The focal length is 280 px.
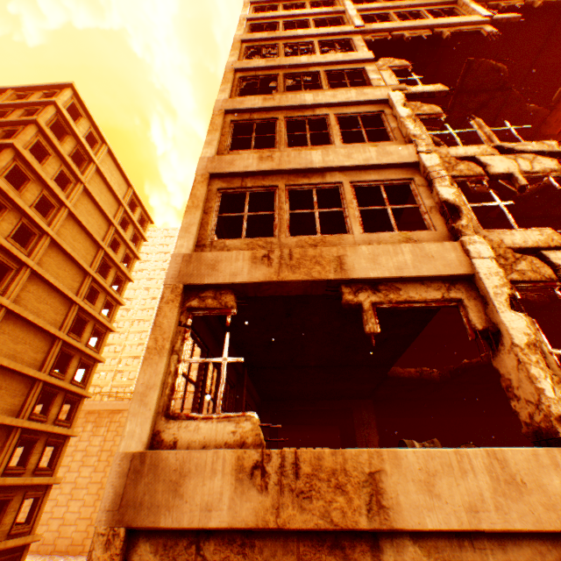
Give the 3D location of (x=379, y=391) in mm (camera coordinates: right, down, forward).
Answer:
(4054, 4558, 11531)

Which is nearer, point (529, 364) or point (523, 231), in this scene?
point (529, 364)

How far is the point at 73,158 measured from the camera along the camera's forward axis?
25297mm

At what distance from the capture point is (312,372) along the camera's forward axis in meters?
9.35

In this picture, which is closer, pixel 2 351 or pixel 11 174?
pixel 2 351

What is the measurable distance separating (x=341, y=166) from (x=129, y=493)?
646cm

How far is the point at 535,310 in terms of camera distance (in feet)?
40.2

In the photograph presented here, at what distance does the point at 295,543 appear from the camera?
2.81 m

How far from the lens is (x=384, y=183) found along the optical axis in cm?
600

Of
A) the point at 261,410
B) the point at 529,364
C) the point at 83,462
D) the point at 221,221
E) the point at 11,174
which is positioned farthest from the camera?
the point at 83,462

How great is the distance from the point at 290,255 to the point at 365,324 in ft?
5.46

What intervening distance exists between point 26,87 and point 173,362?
32569 mm

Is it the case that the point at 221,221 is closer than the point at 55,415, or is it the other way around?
the point at 221,221

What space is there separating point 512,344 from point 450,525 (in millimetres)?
2254

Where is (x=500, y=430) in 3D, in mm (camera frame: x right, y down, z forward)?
(12477, 8508, 15875)

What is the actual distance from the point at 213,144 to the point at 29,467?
2487 centimetres

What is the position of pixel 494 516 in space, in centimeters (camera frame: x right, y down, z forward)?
(210, 231, 275)

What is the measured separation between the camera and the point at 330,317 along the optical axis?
6.13 meters

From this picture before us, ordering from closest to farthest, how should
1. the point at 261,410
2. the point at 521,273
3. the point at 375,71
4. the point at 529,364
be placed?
the point at 529,364
the point at 521,273
the point at 375,71
the point at 261,410

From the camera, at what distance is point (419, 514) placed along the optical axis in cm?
279

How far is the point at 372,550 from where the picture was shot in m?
2.75

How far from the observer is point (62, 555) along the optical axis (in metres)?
36.4

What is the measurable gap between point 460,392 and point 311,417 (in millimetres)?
8282
